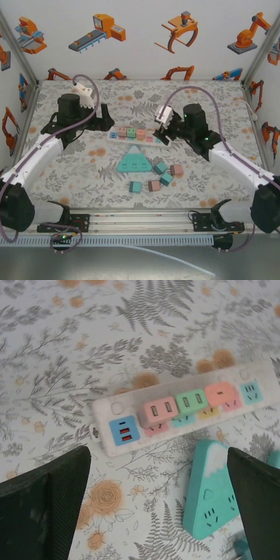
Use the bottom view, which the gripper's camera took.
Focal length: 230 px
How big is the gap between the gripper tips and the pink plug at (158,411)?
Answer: The gap is 12.7 centimeters.
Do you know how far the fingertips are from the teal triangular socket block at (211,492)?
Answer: The fingertips are 19.3 centimeters from the teal triangular socket block at (211,492).
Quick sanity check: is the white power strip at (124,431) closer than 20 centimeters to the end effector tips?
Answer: Yes.
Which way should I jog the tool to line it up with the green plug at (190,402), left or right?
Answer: Right.
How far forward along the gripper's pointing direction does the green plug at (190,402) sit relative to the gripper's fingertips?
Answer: Something like 12.1 centimeters.
